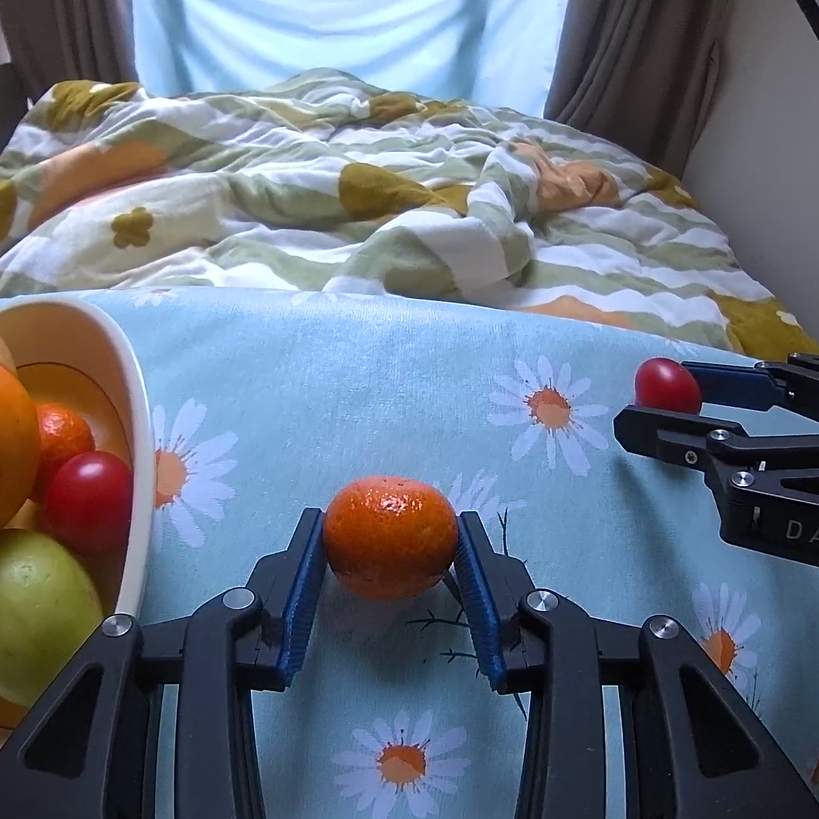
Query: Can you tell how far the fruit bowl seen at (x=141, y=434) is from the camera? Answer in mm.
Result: about 105 mm
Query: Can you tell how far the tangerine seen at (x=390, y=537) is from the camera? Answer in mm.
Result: about 99 mm
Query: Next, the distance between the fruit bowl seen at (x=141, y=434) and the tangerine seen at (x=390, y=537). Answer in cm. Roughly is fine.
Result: about 8 cm
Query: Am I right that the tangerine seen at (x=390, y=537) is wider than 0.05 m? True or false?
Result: false
